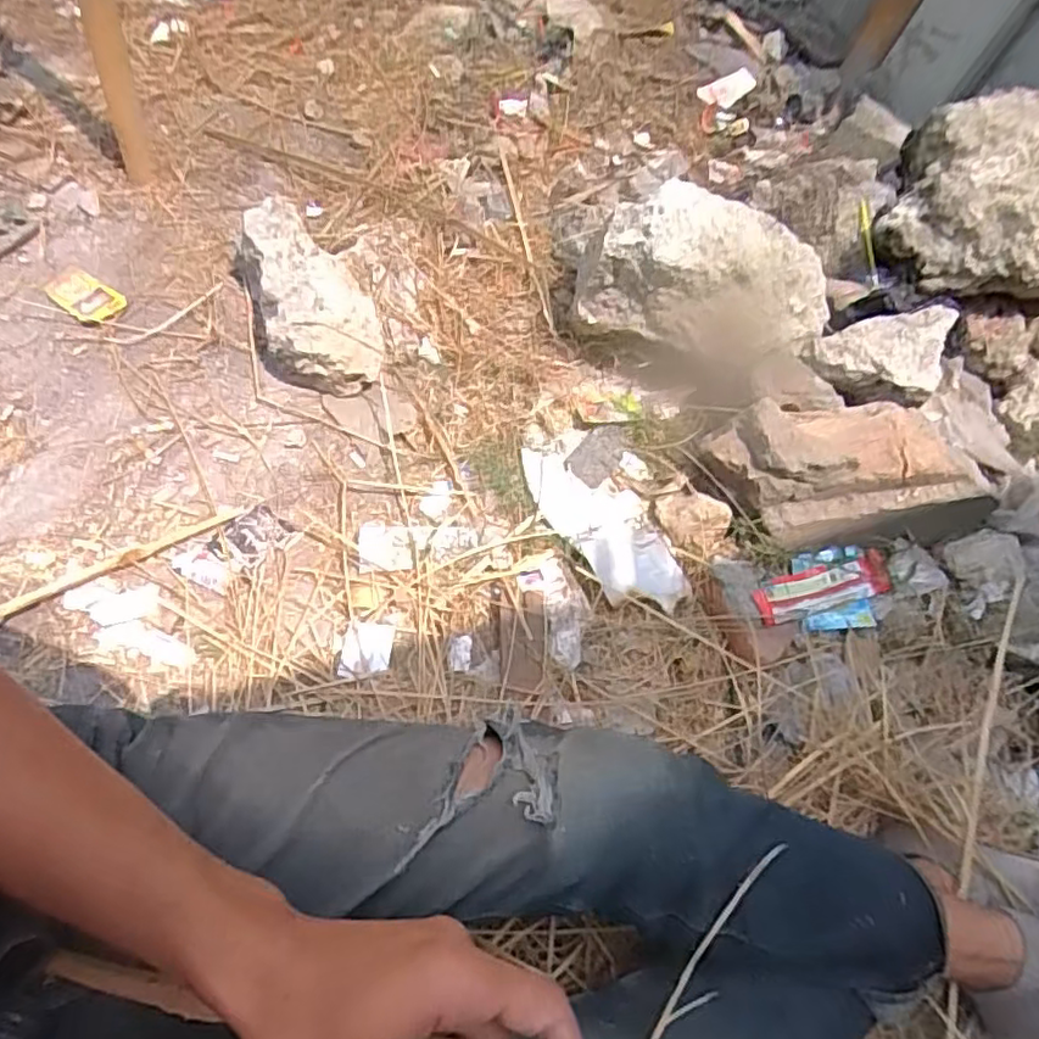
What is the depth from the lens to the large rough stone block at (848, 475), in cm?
93.4
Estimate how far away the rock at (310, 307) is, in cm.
102.5
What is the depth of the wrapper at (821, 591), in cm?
92.1
